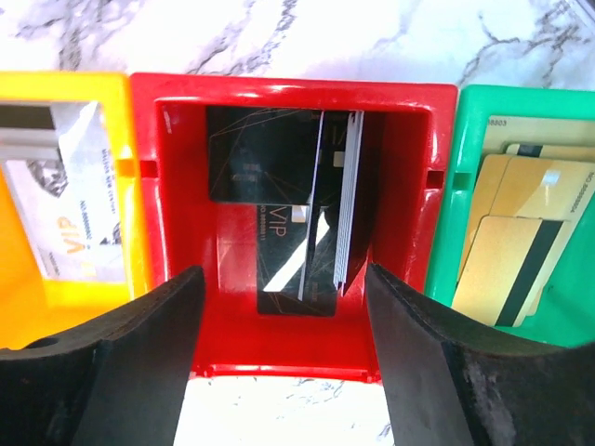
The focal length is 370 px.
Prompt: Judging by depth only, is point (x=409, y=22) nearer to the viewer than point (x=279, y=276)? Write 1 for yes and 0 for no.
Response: 1

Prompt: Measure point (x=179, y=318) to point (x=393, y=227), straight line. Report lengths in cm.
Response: 10.7 centimeters

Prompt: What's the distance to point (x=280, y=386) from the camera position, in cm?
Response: 28.1 centimeters

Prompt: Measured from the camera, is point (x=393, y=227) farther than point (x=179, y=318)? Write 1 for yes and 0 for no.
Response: 1

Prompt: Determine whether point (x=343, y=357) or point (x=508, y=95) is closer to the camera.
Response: point (x=508, y=95)

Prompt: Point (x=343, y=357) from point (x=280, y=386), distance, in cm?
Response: 8.2 centimeters

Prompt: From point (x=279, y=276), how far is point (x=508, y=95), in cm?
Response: 16.3 centimeters

